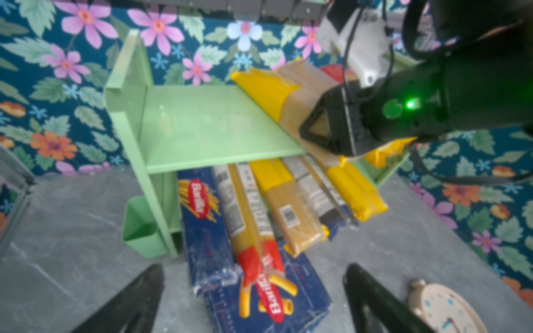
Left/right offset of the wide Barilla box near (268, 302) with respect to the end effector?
2.5cm right

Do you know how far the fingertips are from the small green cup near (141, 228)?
about 40.5cm

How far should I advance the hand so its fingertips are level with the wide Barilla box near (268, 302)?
about 13.3cm

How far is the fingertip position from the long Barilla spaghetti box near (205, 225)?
about 21.9cm

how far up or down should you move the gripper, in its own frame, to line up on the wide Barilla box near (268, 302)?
25.9cm down

